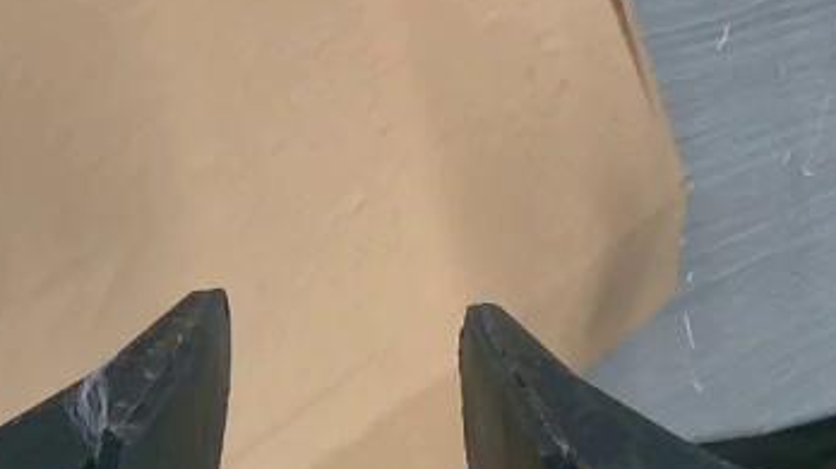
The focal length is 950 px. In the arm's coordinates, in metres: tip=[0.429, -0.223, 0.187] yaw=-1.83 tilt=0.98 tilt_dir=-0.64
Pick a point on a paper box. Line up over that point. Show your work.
Paper box: pixel (157, 75)
Where the gripper would land: (135, 261)
Offset right in the picture ~ 0.005 m
Offset up in the picture ~ 0.049 m
Picture right, in the arm's axes = (cos(yaw), sin(yaw)) = (cos(-1.83), sin(-1.83)) = (-0.256, -0.967)
Picture up, in the arm's axes = (-sin(yaw), cos(yaw)) = (0.967, -0.256)
Move = offset right * picture right + offset up * picture up = 0.005 * (-0.256, -0.967) + 0.049 * (0.967, -0.256) = (0.046, -0.017) m
Goal = tip + move = (0.429, -0.223) + (0.046, -0.017) = (0.475, -0.240) m
Distance to move = sqrt(0.046**2 + (-0.017)**2) = 0.049 m
Already lined up (within 0.02 m)? 0.049 >= 0.02, so no
